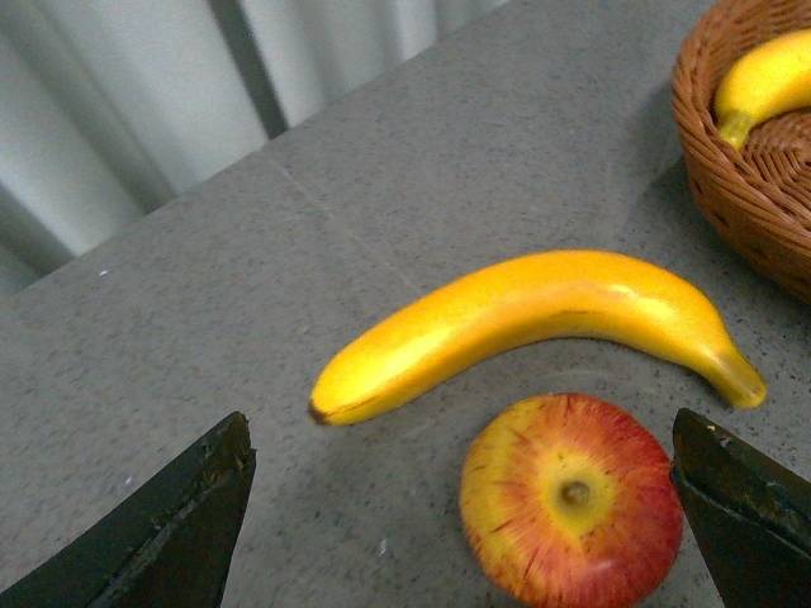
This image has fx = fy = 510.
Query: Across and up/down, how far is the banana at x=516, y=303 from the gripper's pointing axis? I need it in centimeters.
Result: right by 4.0 / down by 3.8
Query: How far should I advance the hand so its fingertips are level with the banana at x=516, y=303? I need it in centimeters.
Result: 11.6
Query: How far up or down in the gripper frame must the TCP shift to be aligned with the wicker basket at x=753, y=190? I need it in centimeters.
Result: up by 0.8
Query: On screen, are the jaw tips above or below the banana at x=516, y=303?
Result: below
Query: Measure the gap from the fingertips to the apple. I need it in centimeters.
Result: 7.4
